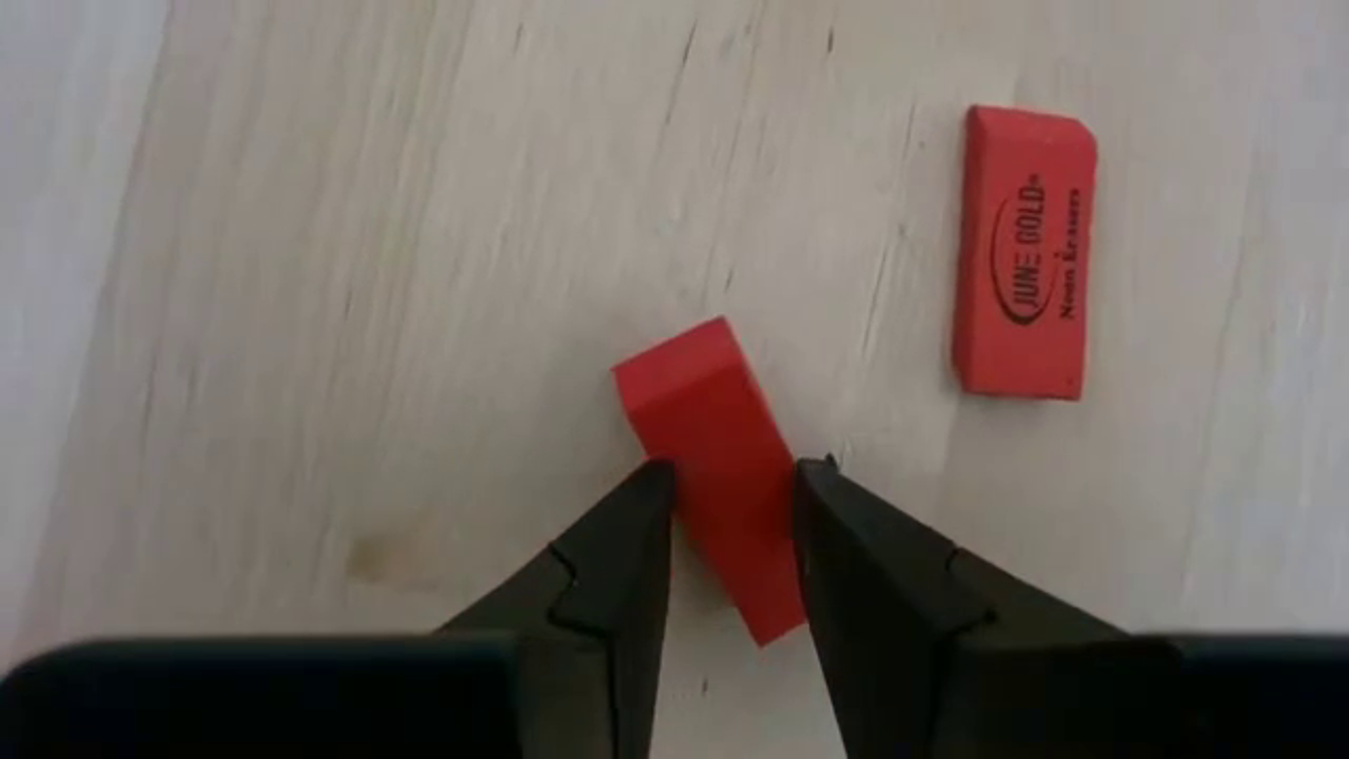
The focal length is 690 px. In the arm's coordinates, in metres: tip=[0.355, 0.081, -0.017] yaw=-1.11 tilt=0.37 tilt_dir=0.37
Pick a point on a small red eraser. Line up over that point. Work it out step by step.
Small red eraser: at (707, 412)
Spot straight below the gripper: (736, 493)
Offset right in the image ≈ -0.006 m
Offset up in the image ≈ 0.013 m
Image right, in the arm's axes = (cos(yaw), sin(yaw)) = (cos(-1.11), sin(-1.11)) = (0.445, -0.896)
Image up, in the arm's axes = (-sin(yaw), cos(yaw)) = (0.896, 0.445)
Move = offset right × image right + offset up × image up = -0.006 × (0.445, -0.896) + 0.013 × (0.896, 0.445) = (0.009, 0.011) m
New position = tip + move = (0.355, 0.081) + (0.009, 0.011) = (0.364, 0.092) m
Length of the move = √(0.009² + 0.011²) = 0.014 m
Lined up before moving (within 0.02 m)? 0.014 < 0.02, so yes
